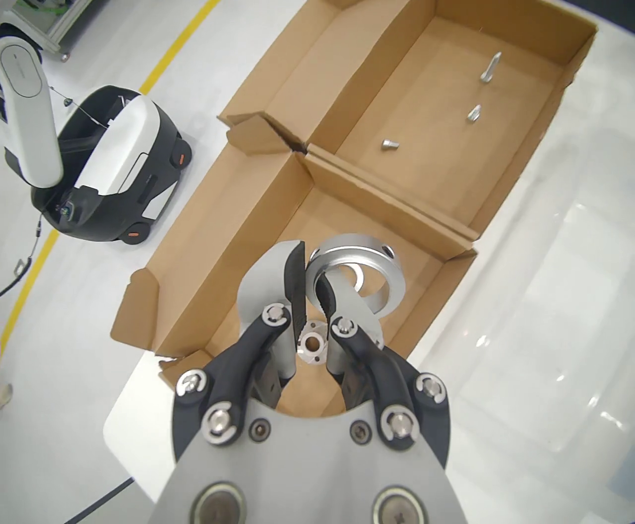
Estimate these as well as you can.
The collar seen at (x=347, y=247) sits 107 mm from the camera.
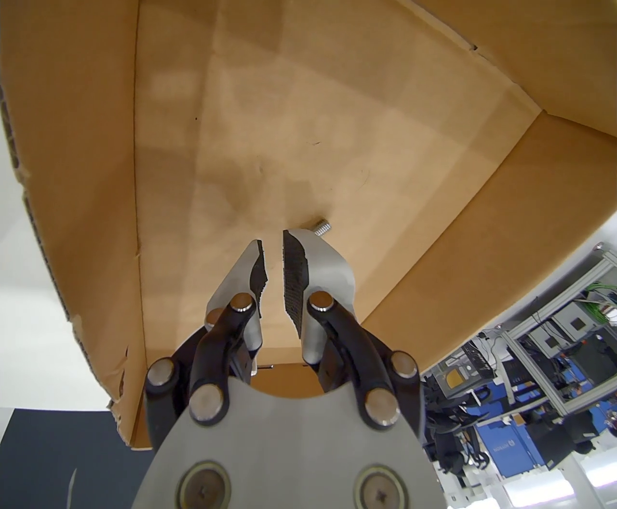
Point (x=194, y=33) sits 77 mm from the camera.
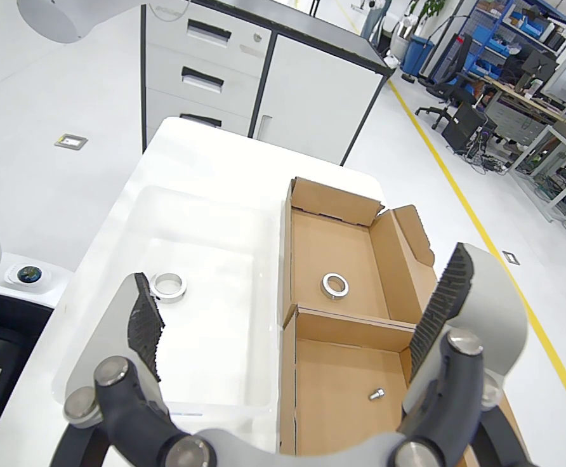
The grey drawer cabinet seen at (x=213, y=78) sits 1039 mm from the camera.
